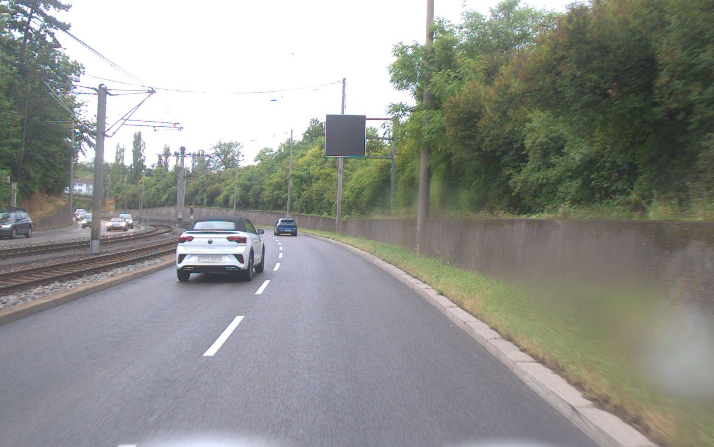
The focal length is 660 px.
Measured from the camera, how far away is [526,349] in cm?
724

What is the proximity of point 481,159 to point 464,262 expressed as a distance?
2.68 metres

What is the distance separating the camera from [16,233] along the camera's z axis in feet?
130

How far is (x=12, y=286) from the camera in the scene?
15.7 meters

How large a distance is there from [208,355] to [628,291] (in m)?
4.95

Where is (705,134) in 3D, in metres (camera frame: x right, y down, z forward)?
(4.78, -1.16, 9.01)

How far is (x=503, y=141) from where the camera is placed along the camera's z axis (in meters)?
15.6

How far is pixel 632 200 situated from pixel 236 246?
8.30 metres

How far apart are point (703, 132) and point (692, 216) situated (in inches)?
94.8

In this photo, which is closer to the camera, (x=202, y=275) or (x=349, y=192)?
(x=202, y=275)

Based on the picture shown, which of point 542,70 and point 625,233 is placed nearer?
point 625,233

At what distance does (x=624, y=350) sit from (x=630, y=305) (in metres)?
1.62

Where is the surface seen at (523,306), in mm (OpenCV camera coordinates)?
(2258, 1073, 8974)

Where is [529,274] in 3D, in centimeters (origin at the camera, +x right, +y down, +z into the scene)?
(300, 85, 1150)

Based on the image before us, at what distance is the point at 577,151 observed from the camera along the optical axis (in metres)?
12.8

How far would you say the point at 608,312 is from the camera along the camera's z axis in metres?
8.22

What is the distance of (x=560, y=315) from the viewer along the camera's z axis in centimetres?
807

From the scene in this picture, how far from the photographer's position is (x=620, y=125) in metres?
11.1

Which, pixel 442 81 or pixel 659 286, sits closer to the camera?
pixel 659 286

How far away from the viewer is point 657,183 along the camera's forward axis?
11.1 m

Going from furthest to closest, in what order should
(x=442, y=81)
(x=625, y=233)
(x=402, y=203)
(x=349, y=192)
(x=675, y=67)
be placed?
(x=349, y=192) → (x=402, y=203) → (x=442, y=81) → (x=675, y=67) → (x=625, y=233)

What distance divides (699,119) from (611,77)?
2741 mm

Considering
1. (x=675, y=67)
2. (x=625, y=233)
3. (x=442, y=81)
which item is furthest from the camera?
(x=442, y=81)
